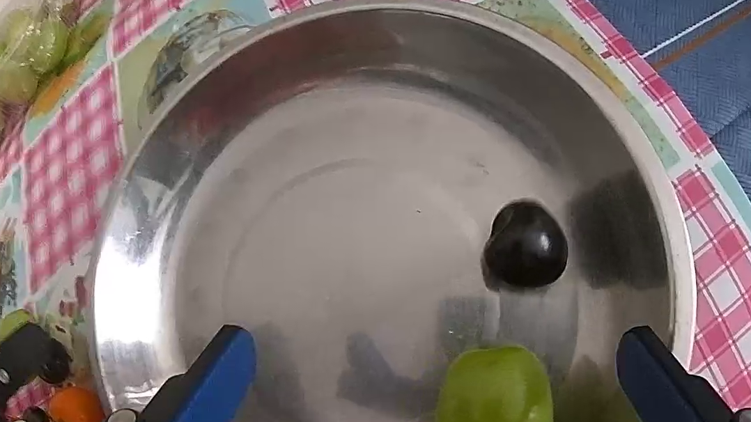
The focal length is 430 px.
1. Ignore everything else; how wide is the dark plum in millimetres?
29 mm
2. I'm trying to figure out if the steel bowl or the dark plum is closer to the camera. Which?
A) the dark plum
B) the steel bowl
A) the dark plum
